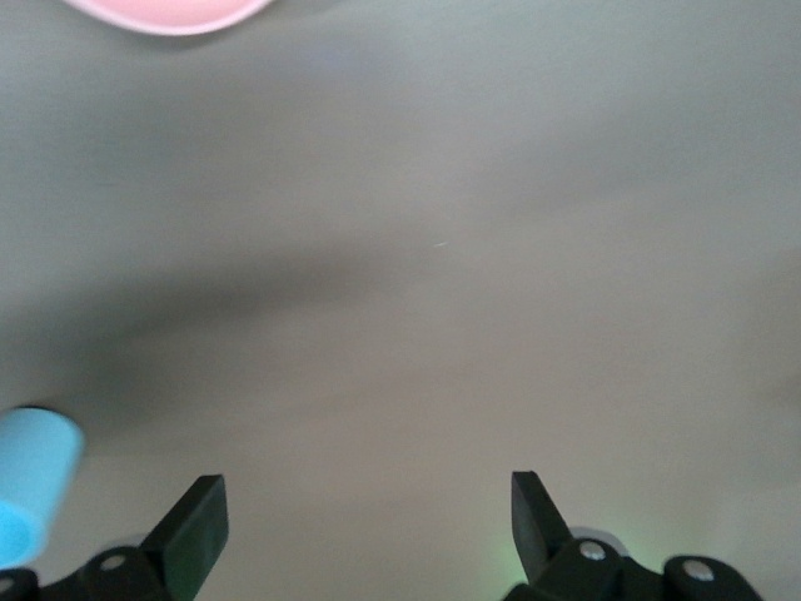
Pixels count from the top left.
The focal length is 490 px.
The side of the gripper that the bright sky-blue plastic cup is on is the left.
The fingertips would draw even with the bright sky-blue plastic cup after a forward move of 6.7 inches.
